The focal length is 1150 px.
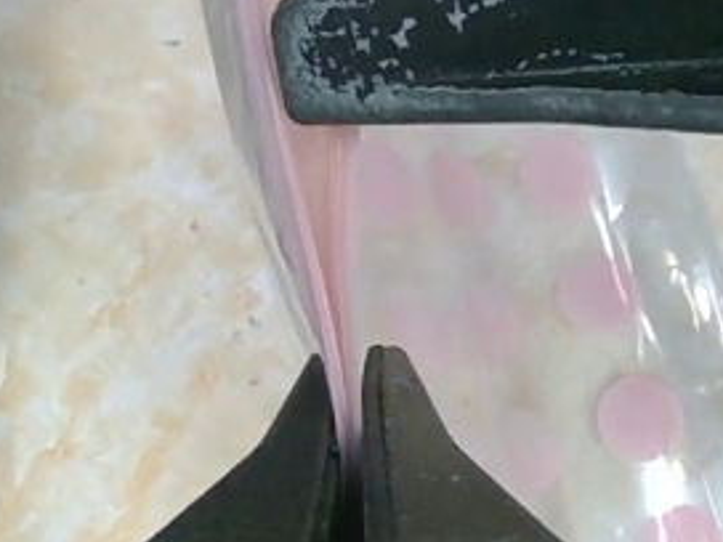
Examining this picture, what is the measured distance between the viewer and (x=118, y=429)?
1.228ft

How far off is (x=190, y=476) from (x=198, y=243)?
77 mm

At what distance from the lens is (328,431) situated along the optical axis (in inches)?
4.55

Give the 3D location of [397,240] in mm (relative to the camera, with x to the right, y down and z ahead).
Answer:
(11, -10, 373)

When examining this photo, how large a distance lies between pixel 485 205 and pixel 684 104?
272mm

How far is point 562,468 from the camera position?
0.355 m

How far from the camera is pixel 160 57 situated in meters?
0.403

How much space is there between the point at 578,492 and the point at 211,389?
0.120 meters

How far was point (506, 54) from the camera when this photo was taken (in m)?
0.107

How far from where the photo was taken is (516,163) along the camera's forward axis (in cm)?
37.5

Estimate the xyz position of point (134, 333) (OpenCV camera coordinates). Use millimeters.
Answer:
(-75, 20, 381)

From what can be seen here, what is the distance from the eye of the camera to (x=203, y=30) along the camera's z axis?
40.3 centimetres

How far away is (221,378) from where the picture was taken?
1.226ft

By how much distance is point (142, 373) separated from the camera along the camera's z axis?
378mm

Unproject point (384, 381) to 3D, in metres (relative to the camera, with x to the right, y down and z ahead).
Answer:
(0.003, 0.013, 0.134)
